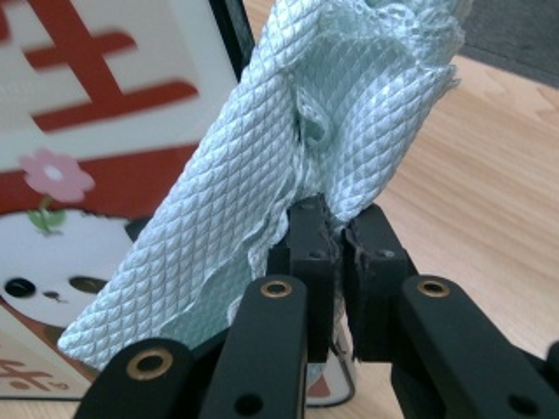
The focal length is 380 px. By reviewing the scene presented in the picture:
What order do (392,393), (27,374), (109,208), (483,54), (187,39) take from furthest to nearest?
(483,54) > (27,374) > (392,393) > (109,208) > (187,39)

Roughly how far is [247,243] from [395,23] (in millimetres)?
59

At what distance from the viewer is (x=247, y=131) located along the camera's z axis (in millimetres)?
83

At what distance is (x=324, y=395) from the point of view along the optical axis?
0.661 feet

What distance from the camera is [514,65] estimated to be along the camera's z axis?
1.052 m

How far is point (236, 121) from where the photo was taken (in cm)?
8.2

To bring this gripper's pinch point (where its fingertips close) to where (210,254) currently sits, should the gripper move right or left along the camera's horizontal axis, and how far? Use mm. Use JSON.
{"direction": "left", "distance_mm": 31}

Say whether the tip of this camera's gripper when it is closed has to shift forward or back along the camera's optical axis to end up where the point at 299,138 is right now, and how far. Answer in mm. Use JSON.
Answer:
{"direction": "back", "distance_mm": 18}

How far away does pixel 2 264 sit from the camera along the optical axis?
0.150 metres

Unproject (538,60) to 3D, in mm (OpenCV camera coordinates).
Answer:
(742, -427, 1035)

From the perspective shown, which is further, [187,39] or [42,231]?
[42,231]

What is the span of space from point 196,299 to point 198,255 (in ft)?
0.039

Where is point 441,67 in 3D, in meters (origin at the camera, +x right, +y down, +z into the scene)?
(0.035, -0.031, 0.080)

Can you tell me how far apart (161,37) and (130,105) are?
20 mm

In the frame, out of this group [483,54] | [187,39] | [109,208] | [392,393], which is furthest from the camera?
[483,54]

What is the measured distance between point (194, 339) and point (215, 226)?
3.1 centimetres

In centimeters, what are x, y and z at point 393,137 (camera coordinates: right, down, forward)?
(2.6, -1.6, 8.4)

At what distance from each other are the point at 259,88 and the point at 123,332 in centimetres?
6.4

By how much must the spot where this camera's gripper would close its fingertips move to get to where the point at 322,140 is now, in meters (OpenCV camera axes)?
(-0.005, -0.024, -0.018)

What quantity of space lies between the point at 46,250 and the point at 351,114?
4.74 inches

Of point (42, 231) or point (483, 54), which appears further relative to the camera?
point (483, 54)

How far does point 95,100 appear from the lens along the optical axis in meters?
0.096

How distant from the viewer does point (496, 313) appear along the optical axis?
0.685ft

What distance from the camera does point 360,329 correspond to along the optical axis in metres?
0.079

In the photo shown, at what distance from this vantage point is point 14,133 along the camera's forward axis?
0.345 ft

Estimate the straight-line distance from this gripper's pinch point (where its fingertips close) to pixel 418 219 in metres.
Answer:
0.159

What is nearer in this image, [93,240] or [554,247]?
[93,240]
